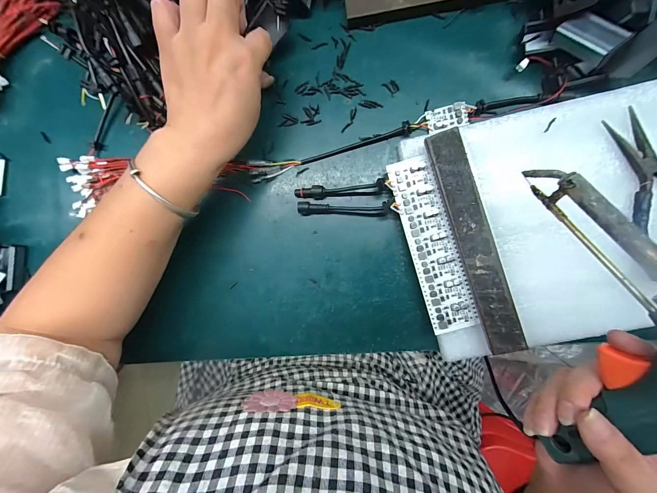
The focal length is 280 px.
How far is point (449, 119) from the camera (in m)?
0.284
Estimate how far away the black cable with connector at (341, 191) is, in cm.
29.0
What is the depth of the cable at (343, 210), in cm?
29.3
